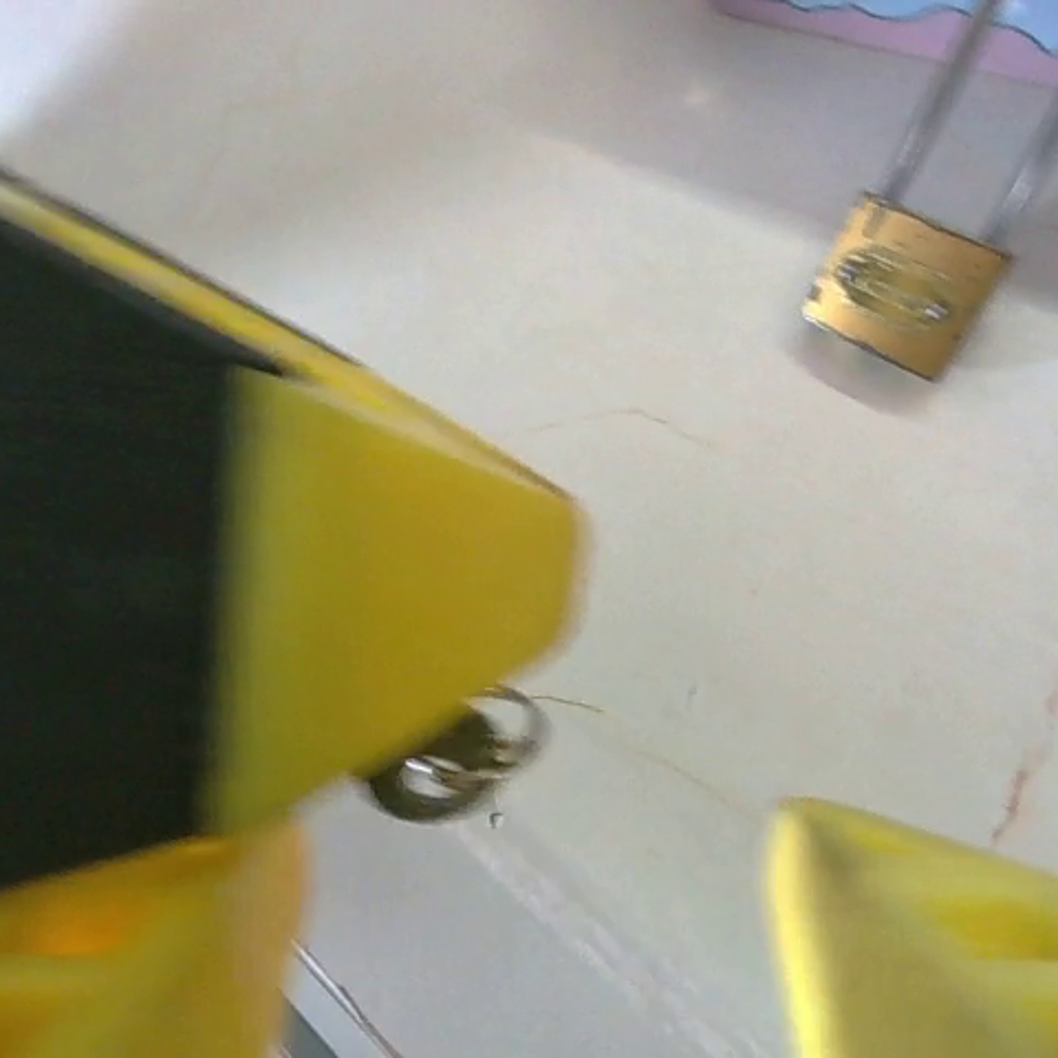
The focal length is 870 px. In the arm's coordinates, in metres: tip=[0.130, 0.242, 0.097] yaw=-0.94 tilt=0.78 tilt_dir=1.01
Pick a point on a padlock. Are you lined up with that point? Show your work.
Padlock: pixel (904, 285)
Spot straight below the gripper: (685, 797)
Gap right in the picture ≈ 0.048 m
Gap up in the picture ≈ 0.095 m
Picture right, in the arm's axes = (cos(yaw), sin(yaw)) = (cos(-0.94), sin(-0.94)) = (0.590, -0.808)
Picture up, in the arm's axes = (-sin(yaw), cos(yaw)) = (0.808, 0.590)
Move = gap right × picture right + gap up × picture up = 0.048 × (0.590, -0.808) + 0.095 × (0.808, 0.590) = (0.105, 0.017) m
New position = tip + move = (0.130, 0.242) + (0.105, 0.017) = (0.235, 0.259) m
Length of the move = √(0.105² + 0.017²) = 0.106 m
Lined up (within 0.02 m)? 0.106 ≥ 0.02, so no
